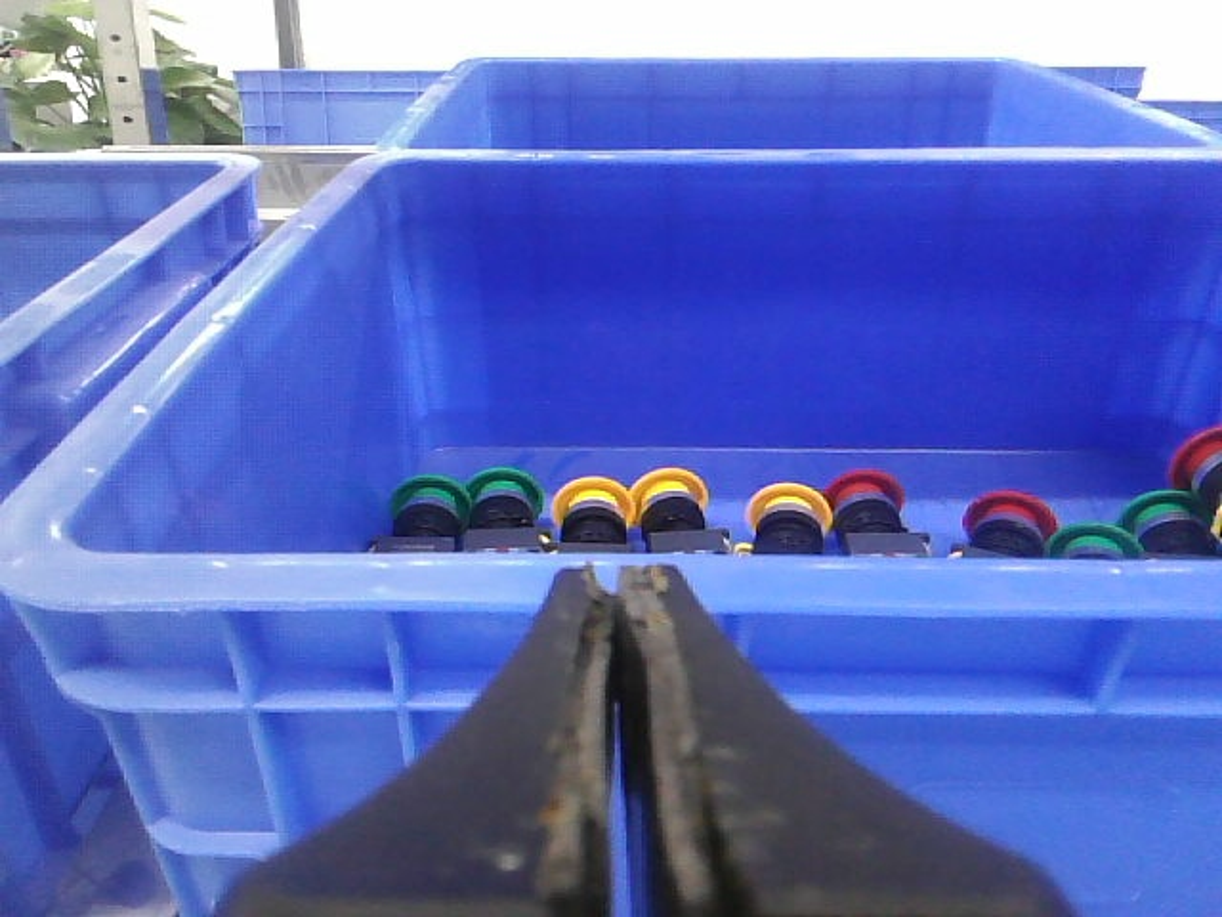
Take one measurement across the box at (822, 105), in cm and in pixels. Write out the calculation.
Physical size ~ 43.4 cm
Edges: (419, 105), (1133, 105)
Apparent size = 1133 - 419 = 714 px
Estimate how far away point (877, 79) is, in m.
0.734
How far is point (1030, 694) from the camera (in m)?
0.188
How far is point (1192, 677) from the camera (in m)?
0.188
